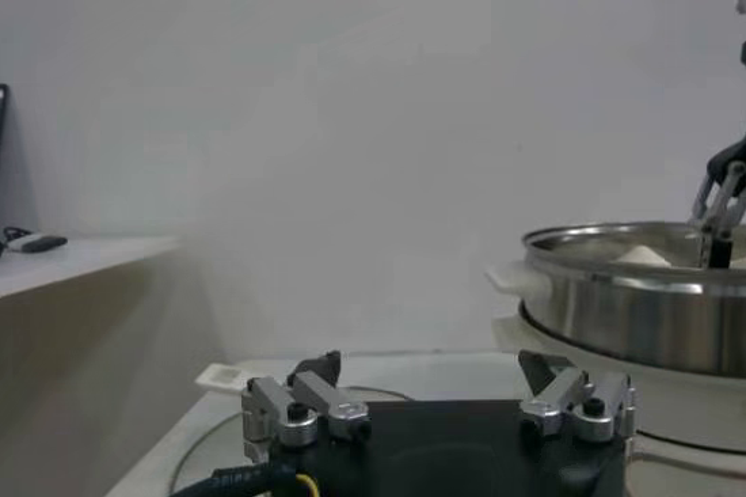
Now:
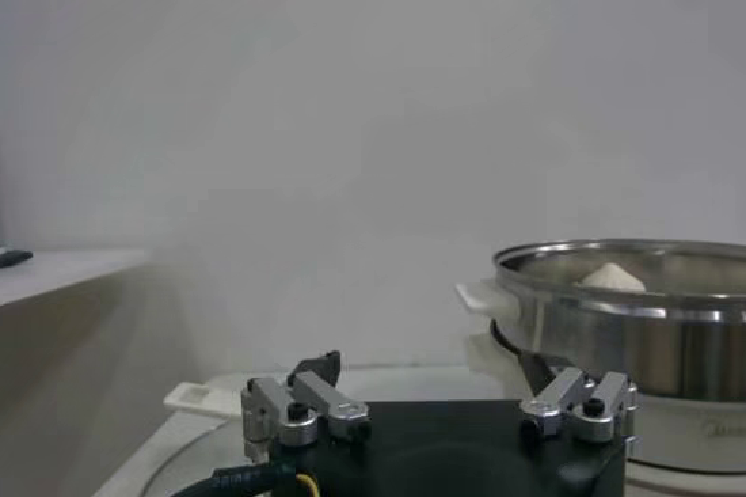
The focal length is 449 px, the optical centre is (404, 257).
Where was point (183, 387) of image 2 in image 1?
[214, 368]
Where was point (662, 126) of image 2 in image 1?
[693, 107]
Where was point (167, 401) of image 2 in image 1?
[199, 381]
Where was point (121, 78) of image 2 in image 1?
[148, 66]
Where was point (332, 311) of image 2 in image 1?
[356, 297]
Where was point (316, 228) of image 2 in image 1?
[340, 214]
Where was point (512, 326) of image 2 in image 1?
[543, 305]
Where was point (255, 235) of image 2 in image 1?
[280, 221]
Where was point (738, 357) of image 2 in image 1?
out of view
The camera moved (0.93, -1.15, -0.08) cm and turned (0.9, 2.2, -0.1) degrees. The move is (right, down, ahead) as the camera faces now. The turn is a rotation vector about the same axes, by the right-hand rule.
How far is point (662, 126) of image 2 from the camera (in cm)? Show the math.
Match in image 1: (693, 107)
Lens distortion: small
Without the rotation = (693, 107) rotated by (-0.9, -2.2, 0.1) degrees = (668, 119)
Shift in y = 119 − 126 = -7 px, too small to triangulate
Depth ≈ 67.2 cm
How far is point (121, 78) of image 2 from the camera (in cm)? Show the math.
Match in image 1: (148, 66)
Lens distortion: small
Without the rotation = (148, 66) rotated by (-0.9, -2.2, 0.1) degrees = (127, 70)
Shift in y = 70 − 78 = -8 px, too small to triangulate
Depth ≈ 66.0 cm
